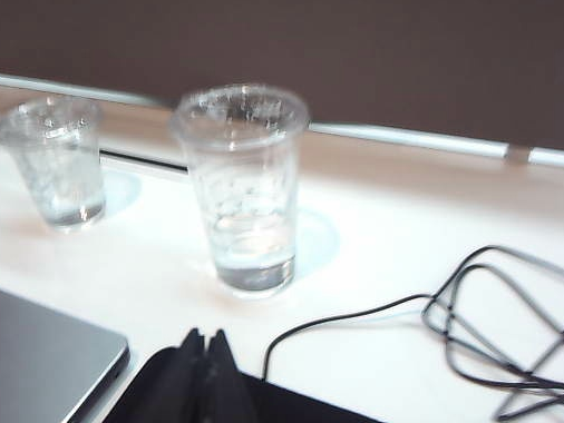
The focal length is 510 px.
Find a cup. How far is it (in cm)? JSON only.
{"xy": [236, 133], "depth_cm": 32.9}
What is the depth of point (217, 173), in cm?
32.7
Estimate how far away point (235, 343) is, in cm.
35.4
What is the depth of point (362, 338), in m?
0.349
